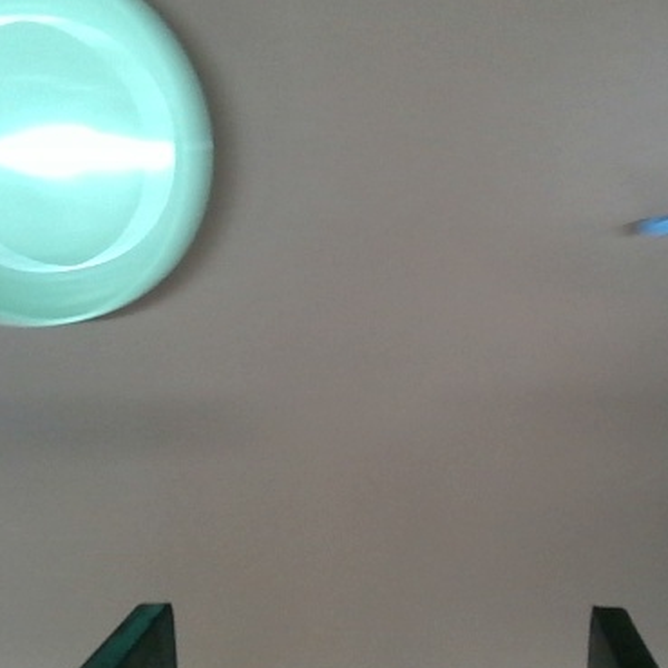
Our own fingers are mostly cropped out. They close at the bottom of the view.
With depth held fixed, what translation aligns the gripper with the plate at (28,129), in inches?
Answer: 8.6 inches left and 7.3 inches up
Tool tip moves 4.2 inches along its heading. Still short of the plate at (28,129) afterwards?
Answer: yes
